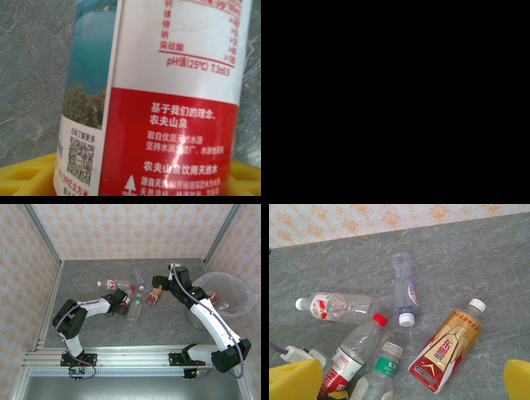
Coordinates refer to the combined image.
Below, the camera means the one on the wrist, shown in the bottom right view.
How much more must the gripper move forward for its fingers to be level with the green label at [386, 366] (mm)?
178 mm
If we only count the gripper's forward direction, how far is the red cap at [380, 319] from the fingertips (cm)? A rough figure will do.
26 cm
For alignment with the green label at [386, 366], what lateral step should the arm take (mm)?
48 mm left
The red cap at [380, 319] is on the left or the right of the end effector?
Left
